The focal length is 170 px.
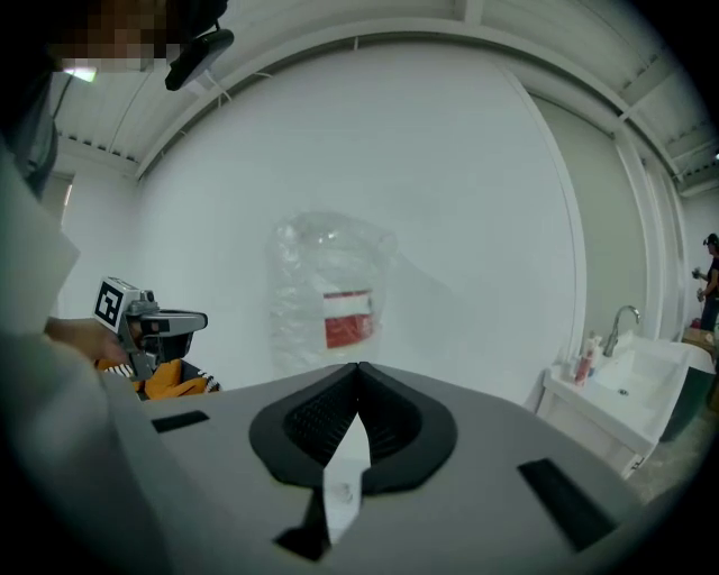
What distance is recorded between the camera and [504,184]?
0.417 meters

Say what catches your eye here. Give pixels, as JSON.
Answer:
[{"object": "clear bottle", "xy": [331, 293]}]

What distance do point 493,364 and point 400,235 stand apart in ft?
1.676

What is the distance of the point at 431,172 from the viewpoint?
39.7 cm

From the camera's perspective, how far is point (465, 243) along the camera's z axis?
409 mm

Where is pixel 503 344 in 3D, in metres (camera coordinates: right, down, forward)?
(0.465, 0.195, 0.443)

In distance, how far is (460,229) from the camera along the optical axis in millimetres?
406

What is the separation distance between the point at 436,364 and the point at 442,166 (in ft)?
1.810

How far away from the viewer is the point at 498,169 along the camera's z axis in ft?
1.351

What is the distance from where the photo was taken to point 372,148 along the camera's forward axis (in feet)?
1.265

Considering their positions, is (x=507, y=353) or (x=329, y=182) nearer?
(x=329, y=182)

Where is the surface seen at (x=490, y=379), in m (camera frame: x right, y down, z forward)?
(0.432, 0.316, 0.444)

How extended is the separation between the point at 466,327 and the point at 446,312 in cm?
8.5

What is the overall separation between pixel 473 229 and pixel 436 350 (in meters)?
0.348

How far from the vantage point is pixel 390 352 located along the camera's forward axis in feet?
1.305

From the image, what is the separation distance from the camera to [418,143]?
0.393 metres
